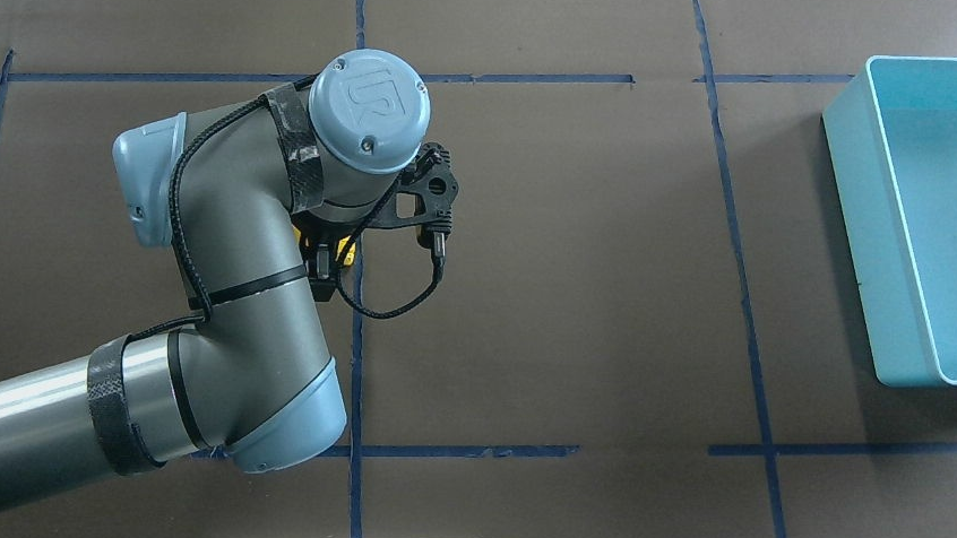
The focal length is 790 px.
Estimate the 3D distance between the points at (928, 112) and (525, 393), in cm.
55.9
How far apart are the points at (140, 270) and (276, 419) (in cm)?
40.8
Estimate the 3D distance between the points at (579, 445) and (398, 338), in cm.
20.1
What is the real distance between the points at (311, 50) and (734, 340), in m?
0.55
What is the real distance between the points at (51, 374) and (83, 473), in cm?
6.1
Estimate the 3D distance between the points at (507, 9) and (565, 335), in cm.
38.3
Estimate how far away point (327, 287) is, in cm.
67.0
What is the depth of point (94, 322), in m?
0.80
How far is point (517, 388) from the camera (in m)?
0.78
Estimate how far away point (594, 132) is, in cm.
88.1
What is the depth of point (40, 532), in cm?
73.0
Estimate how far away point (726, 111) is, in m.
0.89
